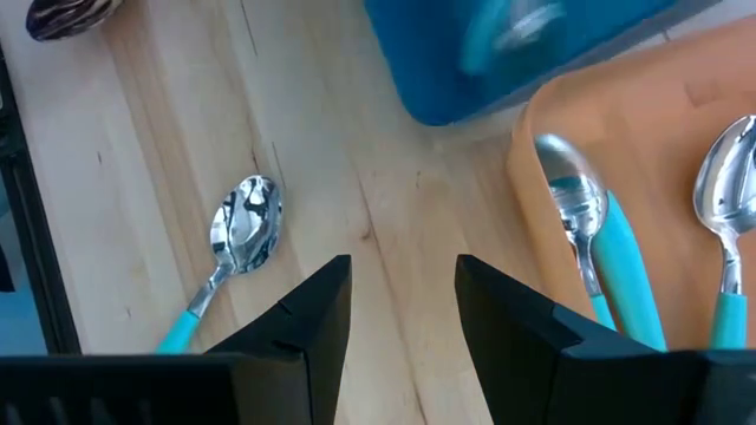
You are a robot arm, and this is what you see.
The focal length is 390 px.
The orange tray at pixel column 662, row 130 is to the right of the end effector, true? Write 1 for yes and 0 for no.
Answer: 1
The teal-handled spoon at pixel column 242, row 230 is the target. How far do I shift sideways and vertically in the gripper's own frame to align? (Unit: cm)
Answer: Go 7.9 centimeters left and 2.1 centimeters down.
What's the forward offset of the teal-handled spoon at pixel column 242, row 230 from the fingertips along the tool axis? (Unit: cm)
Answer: Approx. 8.3 centimeters.
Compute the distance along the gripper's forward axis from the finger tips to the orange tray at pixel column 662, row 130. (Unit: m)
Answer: The orange tray at pixel column 662, row 130 is 0.102 meters ahead.
